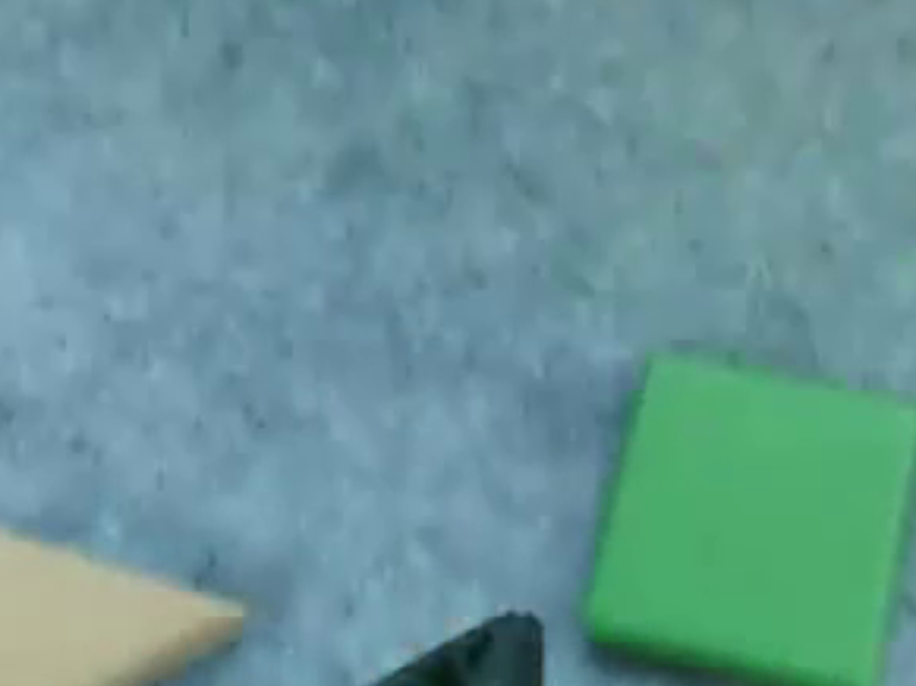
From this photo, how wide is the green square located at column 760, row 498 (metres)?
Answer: Something like 0.035 metres.
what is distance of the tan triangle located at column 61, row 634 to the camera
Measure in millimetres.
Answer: Depth: 173 millimetres.
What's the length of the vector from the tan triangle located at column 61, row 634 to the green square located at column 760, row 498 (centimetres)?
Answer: Around 8.6 centimetres.
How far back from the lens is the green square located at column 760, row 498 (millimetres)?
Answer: Estimated at 168 millimetres.
